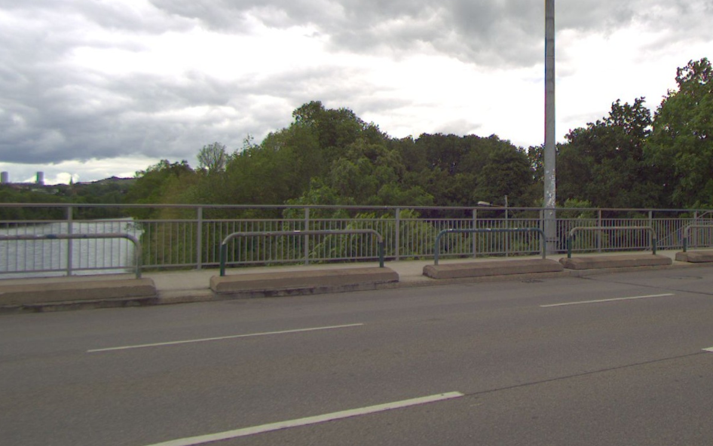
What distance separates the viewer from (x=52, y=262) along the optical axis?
11.8 metres

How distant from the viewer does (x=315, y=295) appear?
9.70 meters

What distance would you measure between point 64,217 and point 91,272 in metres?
1.21

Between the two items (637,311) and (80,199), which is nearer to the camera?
(637,311)

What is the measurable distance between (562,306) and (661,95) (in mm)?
53150

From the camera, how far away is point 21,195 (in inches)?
456

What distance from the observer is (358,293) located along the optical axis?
971cm

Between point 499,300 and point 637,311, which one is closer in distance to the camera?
point 637,311

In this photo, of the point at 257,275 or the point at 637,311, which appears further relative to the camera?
the point at 257,275

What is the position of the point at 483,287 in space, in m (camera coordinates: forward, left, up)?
(10.05, -2.22, -1.08)

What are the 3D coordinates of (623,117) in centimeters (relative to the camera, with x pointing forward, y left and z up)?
(5106, -2457, 930)

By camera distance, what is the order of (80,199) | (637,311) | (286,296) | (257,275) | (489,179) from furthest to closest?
(489,179) → (80,199) → (257,275) → (286,296) → (637,311)

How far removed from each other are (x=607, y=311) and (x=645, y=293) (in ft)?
6.80

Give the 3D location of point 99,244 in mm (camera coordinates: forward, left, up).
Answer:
(12178, 4855, -371)

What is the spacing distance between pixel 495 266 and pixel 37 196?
345 inches

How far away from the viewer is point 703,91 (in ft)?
139

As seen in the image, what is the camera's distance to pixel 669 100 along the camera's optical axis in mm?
43401

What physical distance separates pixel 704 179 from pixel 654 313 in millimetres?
40784

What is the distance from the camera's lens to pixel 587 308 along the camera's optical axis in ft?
25.6

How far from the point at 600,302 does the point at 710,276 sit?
15.3 feet

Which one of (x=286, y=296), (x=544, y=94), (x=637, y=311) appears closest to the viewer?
(x=637, y=311)

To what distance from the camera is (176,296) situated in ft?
31.6

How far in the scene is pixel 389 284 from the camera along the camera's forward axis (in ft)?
35.4
